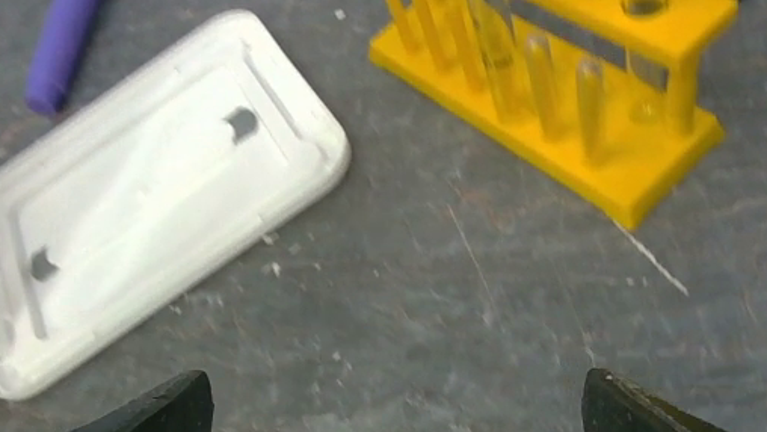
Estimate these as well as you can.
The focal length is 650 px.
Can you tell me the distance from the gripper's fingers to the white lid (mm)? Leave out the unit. 397
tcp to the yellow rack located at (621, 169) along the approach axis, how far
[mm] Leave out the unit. 201
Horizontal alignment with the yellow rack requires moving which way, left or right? right
